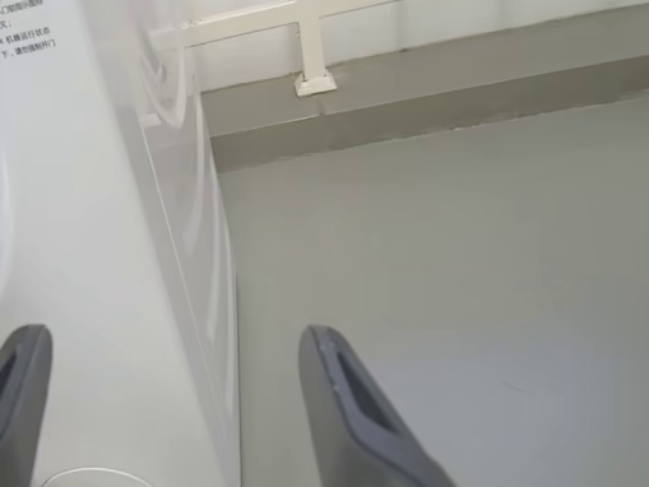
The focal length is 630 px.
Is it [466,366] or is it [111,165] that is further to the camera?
[466,366]

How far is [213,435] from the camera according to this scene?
456mm

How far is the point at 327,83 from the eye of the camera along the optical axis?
112.9 centimetres

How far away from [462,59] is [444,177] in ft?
1.00

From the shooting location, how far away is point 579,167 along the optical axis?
1.00 meters

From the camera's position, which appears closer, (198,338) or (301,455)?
(198,338)

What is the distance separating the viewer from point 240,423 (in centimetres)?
62.4

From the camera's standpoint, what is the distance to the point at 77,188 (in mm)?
326

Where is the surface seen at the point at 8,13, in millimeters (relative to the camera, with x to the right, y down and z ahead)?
(-146, -109, 271)

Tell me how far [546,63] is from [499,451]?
74.4 centimetres

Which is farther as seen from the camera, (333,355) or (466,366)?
(466,366)

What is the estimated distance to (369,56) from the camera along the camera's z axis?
4.192 feet

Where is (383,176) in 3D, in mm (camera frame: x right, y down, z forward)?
(85, -103, 1039)

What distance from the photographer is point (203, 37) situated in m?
1.03

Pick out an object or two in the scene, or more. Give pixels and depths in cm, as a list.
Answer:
- low grey step (616, 58): 112.4 cm

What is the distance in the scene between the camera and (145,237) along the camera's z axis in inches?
13.79

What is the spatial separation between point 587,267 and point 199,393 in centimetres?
54.3

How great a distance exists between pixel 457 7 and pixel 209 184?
0.78 meters
